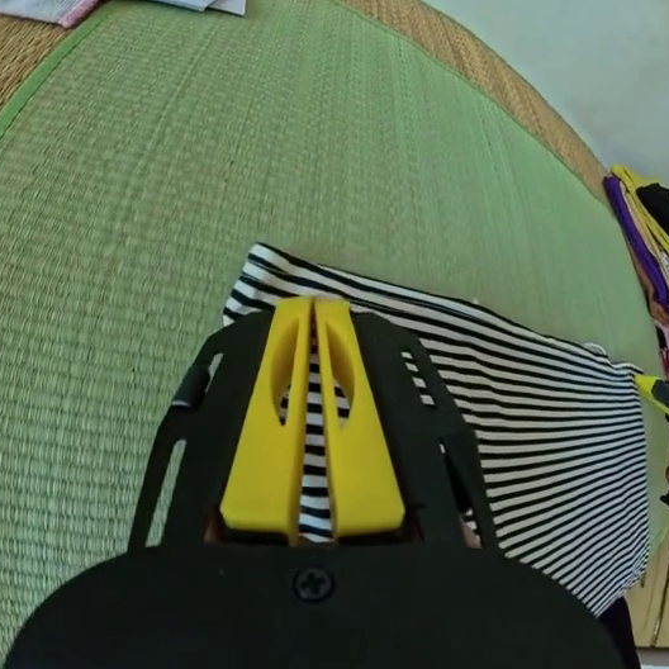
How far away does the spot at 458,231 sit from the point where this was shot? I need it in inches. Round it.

16 inches.

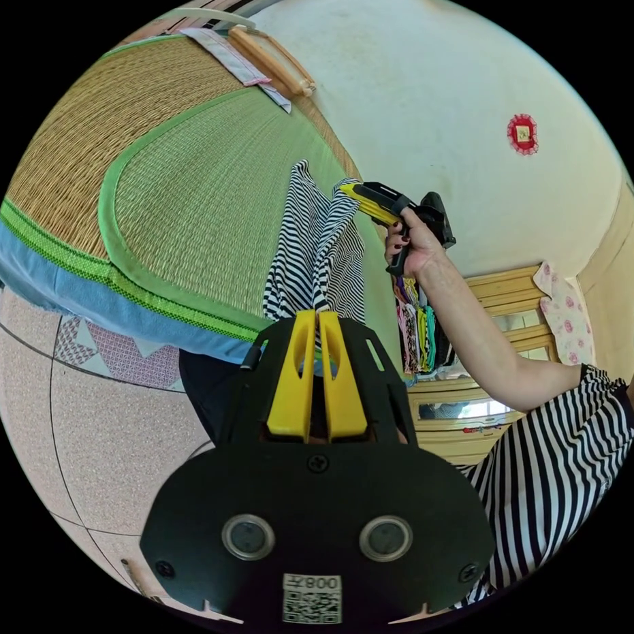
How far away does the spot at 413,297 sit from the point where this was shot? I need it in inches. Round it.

57 inches.

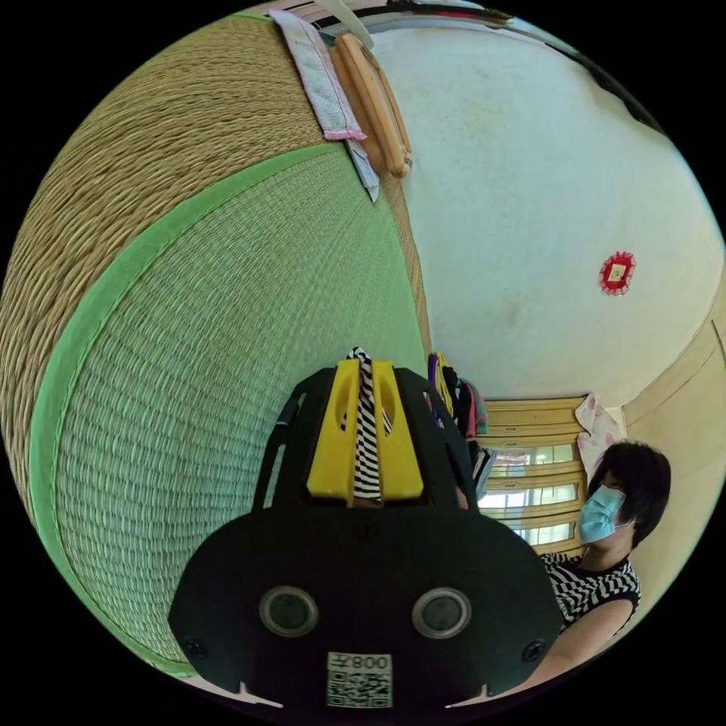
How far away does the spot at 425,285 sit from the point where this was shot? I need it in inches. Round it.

50 inches.

